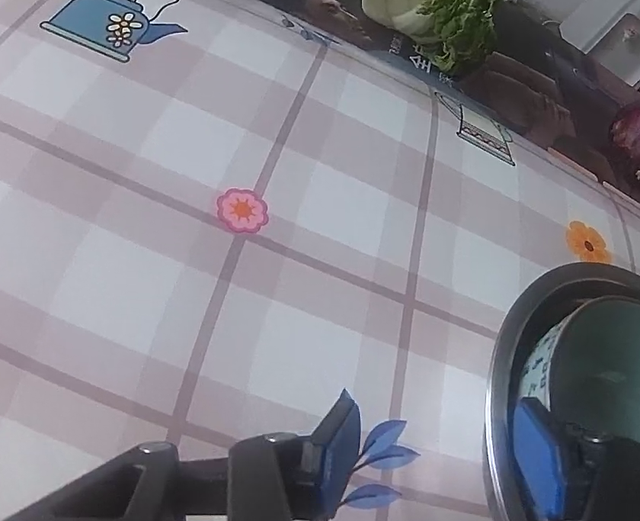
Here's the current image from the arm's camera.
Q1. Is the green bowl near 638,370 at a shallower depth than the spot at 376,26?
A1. Yes.

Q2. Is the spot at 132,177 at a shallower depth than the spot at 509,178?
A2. Yes.

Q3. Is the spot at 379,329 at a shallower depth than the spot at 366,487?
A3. No.

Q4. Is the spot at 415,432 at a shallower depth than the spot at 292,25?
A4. Yes.

